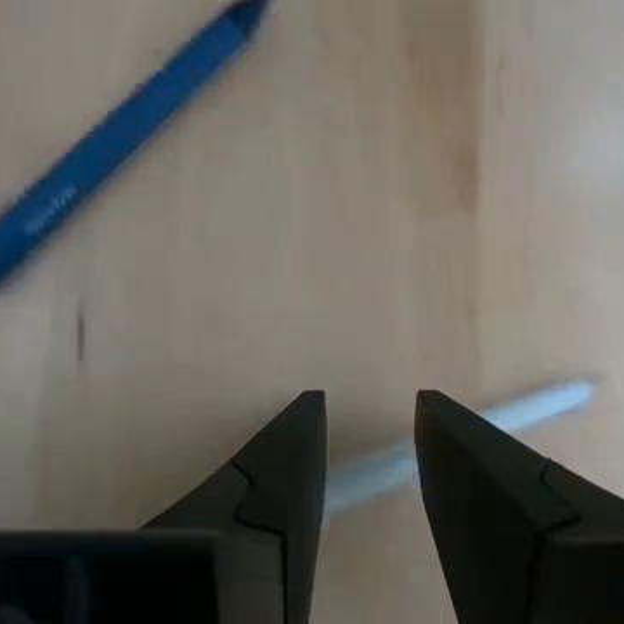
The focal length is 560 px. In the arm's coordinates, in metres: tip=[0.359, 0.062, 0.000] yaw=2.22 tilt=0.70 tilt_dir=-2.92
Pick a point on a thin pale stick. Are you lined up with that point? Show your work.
Thin pale stick: pixel (520, 413)
Going straight down, the gripper lands at: (360, 415)
Offset right in the image ≈ 0.042 m
Offset up in the image ≈ 0.002 m
Image right, in the arm's axes = (cos(yaw), sin(yaw)) = (cos(2.22), sin(2.22)) = (-0.605, 0.797)
Image up, in the arm's axes = (-sin(yaw), cos(yaw)) = (-0.797, -0.605)
Move = offset right × image right + offset up × image up = 0.042 × (-0.605, 0.797) + 0.002 × (-0.797, -0.605) = (-0.027, 0.032) m
Target = tip + move = (0.359, 0.062) + (-0.027, 0.032) = (0.332, 0.094) m
Length of the move = √((-0.027)² + 0.032²) = 0.042 m
Lined up (within 0.02 m)? 0.042 ≥ 0.02, so no
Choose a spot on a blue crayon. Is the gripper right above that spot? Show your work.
Blue crayon: pixel (104, 148)
Going straight down, the gripper lands at: (360, 415)
Offset right in the image ≈ -0.054 m
Offset up in the image ≈ 0.048 m
Image right, in the arm's axes = (cos(yaw), sin(yaw)) = (cos(2.22), sin(2.22)) = (-0.605, 0.797)
Image up, in the arm's axes = (-sin(yaw), cos(yaw)) = (-0.797, -0.605)
Move = offset right × image right + offset up × image up = -0.054 × (-0.605, 0.797) + 0.048 × (-0.797, -0.605) = (-0.006, -0.072) m
Target = tip + move = (0.359, 0.062) + (-0.006, -0.072) = (0.353, -0.010) m
Length of the move = √((-0.006)² + (-0.072)²) = 0.072 m
Lined up (within 0.02 m)? 0.072 ≥ 0.02, so no
